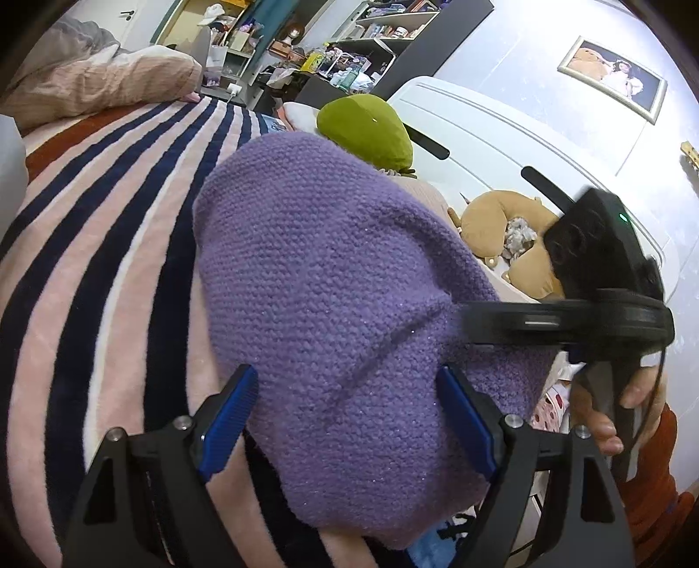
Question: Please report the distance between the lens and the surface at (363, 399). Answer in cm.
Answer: 10.9 cm.

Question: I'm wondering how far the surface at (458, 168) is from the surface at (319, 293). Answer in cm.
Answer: 97.1 cm.

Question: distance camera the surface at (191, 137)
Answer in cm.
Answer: 44.0 cm.

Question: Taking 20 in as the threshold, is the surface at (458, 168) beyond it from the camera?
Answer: Yes.

